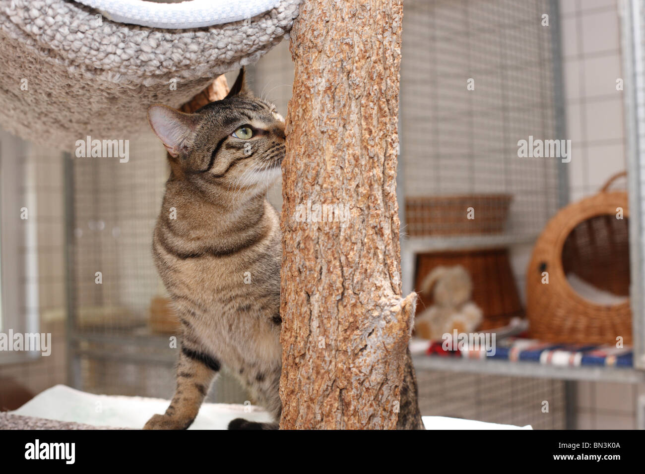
1. What would the woven wicker basket @ (591, 264) measure tip to tip?
0.47 m.
2. teleop here, will the brown teddy bear fit between the pads at 0.1 m open?
No.
